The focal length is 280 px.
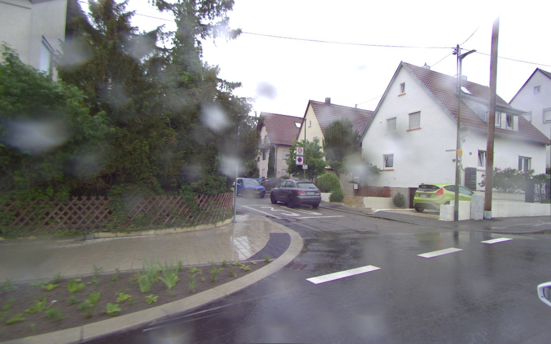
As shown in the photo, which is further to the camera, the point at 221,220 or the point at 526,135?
the point at 526,135

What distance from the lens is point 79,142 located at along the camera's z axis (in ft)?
19.0

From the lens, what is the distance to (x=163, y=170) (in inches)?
280

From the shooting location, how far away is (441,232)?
1119 cm

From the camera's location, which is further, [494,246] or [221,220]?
[494,246]

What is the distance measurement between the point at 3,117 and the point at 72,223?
2392mm

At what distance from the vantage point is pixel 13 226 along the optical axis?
19.1ft

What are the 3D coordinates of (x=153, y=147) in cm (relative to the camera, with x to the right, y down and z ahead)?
(-297, -61, 680)

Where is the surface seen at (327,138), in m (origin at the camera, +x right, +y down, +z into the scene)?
(4.51, -3.15, 25.84)

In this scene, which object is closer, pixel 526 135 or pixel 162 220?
pixel 162 220

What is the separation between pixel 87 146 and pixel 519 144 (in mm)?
25453

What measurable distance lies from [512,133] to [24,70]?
976 inches

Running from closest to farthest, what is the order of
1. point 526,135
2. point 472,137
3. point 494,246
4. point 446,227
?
1. point 446,227
2. point 494,246
3. point 472,137
4. point 526,135

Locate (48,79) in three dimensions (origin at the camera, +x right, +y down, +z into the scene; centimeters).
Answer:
(-417, -165, 515)

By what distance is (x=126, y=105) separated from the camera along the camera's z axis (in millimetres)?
6332

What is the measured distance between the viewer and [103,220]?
21.2 ft

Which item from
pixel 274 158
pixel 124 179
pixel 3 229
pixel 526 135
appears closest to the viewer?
pixel 3 229

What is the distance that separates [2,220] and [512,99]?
1580 inches

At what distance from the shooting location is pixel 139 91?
6624 millimetres

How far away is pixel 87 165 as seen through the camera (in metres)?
6.19

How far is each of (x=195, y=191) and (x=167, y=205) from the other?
32.9 inches

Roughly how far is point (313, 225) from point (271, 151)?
90.7 feet

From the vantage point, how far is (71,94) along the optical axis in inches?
214
